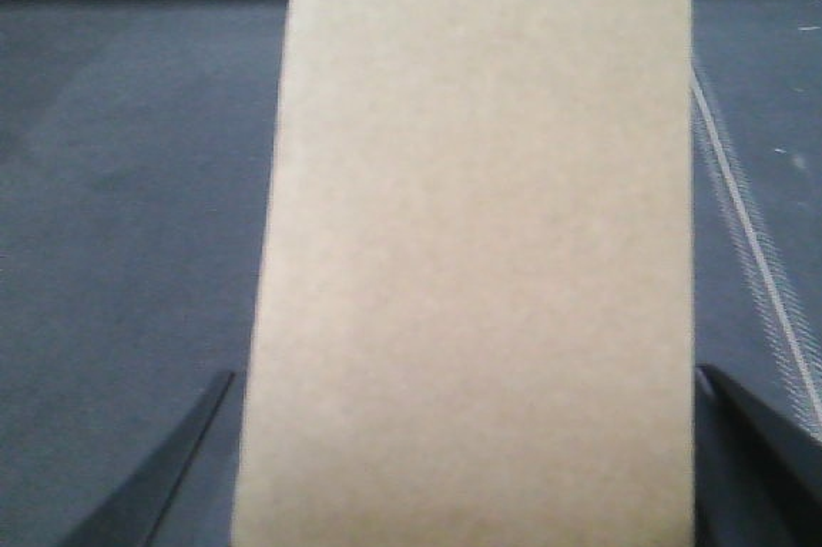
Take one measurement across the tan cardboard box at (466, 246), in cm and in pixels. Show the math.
Actual size ≈ 5.0 cm
Opposite edges: (264, 246), (691, 246)
Apparent size = 691 - 264 = 427 px
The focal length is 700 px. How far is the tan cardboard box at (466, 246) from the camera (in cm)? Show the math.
Depth = focal length * actual size / apparent size = 700 * 5.0 / 427 = 8.2 cm
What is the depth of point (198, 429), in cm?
8.9
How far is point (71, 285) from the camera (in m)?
0.536
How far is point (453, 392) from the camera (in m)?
0.080
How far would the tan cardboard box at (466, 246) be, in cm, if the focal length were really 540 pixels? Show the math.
Depth = focal length * actual size / apparent size = 540 * 5.0 / 427 = 6.3 cm
